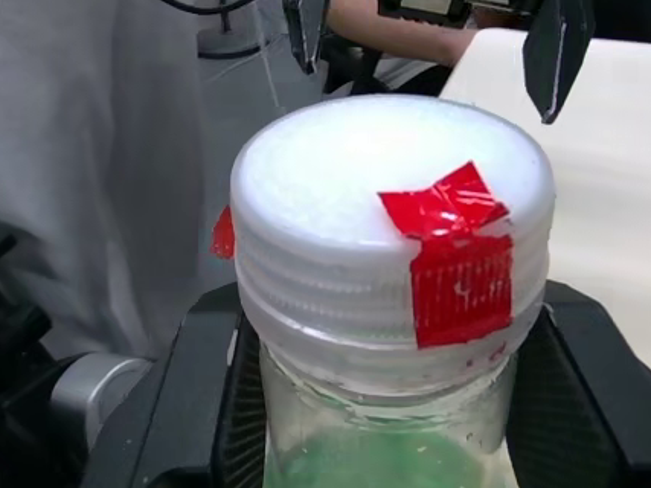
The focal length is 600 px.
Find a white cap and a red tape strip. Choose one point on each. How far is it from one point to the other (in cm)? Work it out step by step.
White cap: pixel (322, 253), depth ≈ 5.7 cm
Red tape strip: pixel (461, 267), depth ≈ 5.6 cm
Offset across the image ≈ 1.3 cm
Depth offset = 5.7 − 5.6 = 0.1 cm
Total distance = √(offset across the image² + depth offset²) = √(1.3² + 0.1²) = 1.3 cm
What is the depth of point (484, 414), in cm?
7.4
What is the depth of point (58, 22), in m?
0.586
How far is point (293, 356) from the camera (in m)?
0.065
